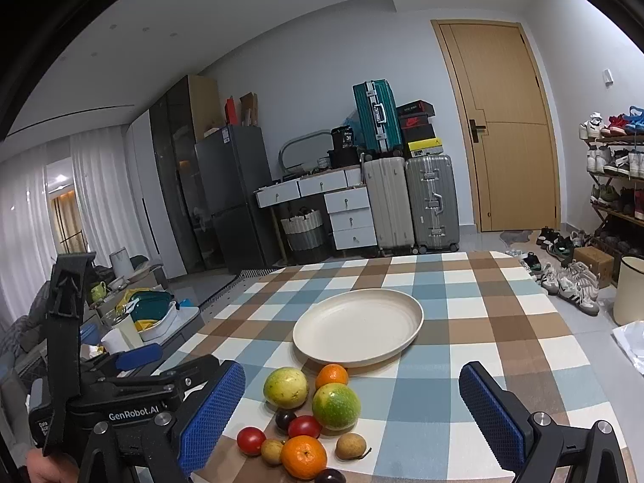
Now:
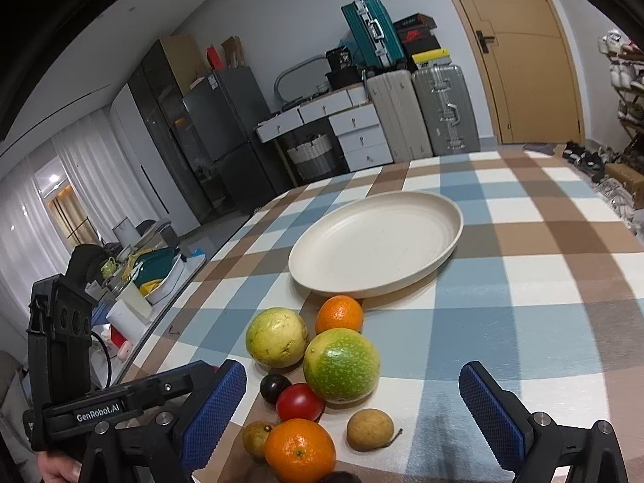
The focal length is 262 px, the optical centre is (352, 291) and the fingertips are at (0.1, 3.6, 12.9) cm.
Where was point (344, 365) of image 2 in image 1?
[343, 402]
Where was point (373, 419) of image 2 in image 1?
[354, 437]
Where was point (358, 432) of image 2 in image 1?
[345, 444]
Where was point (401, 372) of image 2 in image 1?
[371, 415]
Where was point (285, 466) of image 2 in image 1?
[296, 462]
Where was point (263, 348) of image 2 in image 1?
[279, 392]
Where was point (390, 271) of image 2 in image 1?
[367, 350]
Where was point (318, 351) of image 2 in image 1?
[327, 393]
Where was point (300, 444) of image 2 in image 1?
[307, 448]
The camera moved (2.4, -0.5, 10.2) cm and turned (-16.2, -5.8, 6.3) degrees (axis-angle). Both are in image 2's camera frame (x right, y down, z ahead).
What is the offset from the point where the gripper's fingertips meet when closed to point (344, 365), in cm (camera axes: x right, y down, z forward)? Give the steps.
In image 1: (343, 402)
Lens distortion: too large to triangulate
Depth ≈ 13.8 cm
Right of the camera = (x − centre x) × depth ÷ focal length = (344 − 352) × 13.8 ÷ 262 = -0.4 cm
Down from the camera = (y − centre y) × depth ÷ focal length = (365 − 291) × 13.8 ÷ 262 = 3.9 cm
From the fingertips = (right, down, depth) − fingertips = (-0.4, 3.9, 13.8) − (0.1, 3.6, 12.9) = (-0.5, 0.3, 0.9) cm
Is that point where the fingertips would close? maybe
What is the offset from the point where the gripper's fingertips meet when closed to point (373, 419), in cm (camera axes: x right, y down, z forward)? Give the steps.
In image 1: (354, 437)
Lens distortion: too large to triangulate
Depth ≈ 13.1 cm
Right of the camera ≈ 1.2 cm
Down from the camera ≈ 7.0 cm
From the fingertips = (right, down, depth) − fingertips = (1.2, 7.0, 13.1) − (0.1, 3.6, 12.9) = (1.1, 3.4, 0.2) cm
Is that point where the fingertips would close? no
